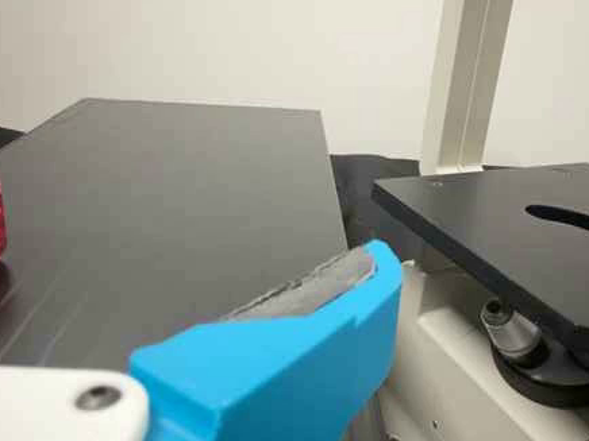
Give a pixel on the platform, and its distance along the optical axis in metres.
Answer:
(178, 198), 0.373 metres

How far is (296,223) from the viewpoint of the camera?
0.348 metres

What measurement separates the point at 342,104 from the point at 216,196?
67.9cm

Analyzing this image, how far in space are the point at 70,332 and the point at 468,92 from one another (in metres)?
0.285

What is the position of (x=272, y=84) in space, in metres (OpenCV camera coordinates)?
(-0.039, -0.237, 1.007)

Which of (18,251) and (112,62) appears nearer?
(18,251)

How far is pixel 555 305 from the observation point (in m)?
0.232

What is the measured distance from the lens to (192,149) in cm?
47.0

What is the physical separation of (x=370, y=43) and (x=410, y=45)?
0.067m

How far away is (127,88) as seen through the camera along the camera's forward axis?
40.05 inches

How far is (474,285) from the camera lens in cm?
38.2

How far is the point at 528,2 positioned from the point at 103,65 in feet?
2.348

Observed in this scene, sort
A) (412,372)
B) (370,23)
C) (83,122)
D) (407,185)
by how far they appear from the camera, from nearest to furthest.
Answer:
(407,185)
(412,372)
(83,122)
(370,23)

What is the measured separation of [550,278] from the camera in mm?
251

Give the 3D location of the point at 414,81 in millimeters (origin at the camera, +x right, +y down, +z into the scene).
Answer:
(208, -242, 1001)

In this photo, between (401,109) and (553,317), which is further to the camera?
(401,109)

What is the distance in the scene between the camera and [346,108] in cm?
102.3

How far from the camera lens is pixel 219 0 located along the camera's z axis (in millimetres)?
951
